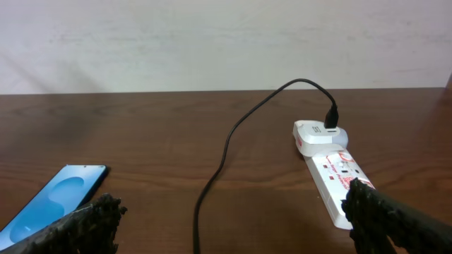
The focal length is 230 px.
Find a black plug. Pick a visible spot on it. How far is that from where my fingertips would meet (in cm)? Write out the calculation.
Where the fingertips would meet: pixel (223, 210), depth ≈ 9.5 cm
Black plug: pixel (332, 118), depth ≈ 32.9 cm
Forward = object depth - fingertip depth = 32.9 - 9.5 = 23.4 cm
Right of the fingertips ≈ 15.7 cm
Down from the fingertips ≈ -4.5 cm
Straight-line distance = √(forward² + right² + down²) = √(23.4² + 15.7² + (-4.5)²) = 28.5 cm
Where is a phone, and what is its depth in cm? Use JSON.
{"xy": [68, 191], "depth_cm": 31.0}
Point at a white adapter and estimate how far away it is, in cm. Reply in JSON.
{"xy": [320, 142], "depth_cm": 32.2}
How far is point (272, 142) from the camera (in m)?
0.408
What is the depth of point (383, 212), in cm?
7.3
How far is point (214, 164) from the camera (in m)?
0.362
